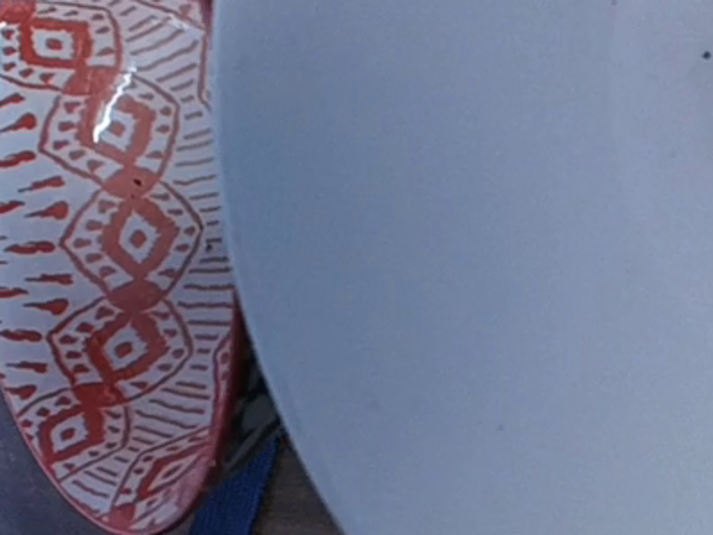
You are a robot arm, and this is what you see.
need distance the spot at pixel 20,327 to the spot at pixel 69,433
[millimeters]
33 millimetres.

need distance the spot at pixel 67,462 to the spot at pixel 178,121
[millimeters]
84 millimetres.

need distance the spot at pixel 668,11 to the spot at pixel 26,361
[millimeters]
152 millimetres.

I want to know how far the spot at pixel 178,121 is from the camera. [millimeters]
142 millimetres.

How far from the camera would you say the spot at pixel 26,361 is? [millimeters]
136 millimetres.

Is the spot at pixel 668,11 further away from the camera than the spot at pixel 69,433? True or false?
False.

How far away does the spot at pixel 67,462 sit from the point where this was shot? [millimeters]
120 millimetres.

